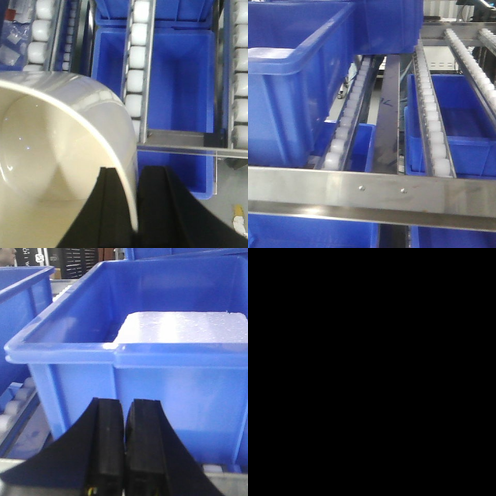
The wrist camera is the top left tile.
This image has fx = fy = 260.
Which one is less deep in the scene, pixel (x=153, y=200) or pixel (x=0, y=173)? Pixel (x=153, y=200)
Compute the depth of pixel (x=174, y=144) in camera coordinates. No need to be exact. Around 36 centimetres
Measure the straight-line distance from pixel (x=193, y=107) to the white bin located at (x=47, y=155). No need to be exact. Around 70 centimetres
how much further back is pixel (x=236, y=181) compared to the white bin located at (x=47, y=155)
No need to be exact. Around 85 centimetres
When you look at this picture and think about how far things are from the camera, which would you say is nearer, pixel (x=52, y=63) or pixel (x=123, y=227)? Pixel (x=123, y=227)
